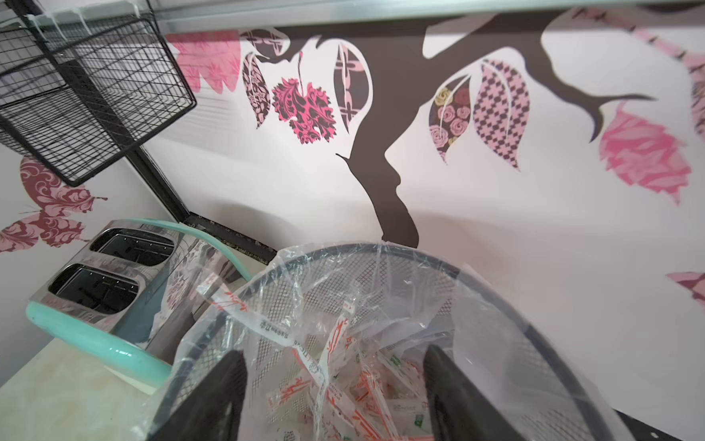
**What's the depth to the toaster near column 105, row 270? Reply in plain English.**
The scene depth at the toaster near column 105, row 270 is 31.8 centimeters.

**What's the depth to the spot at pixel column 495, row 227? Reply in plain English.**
The scene depth at the spot at pixel column 495, row 227 is 29.4 centimeters.

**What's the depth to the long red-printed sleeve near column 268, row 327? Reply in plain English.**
The scene depth at the long red-printed sleeve near column 268, row 327 is 19.9 centimeters.

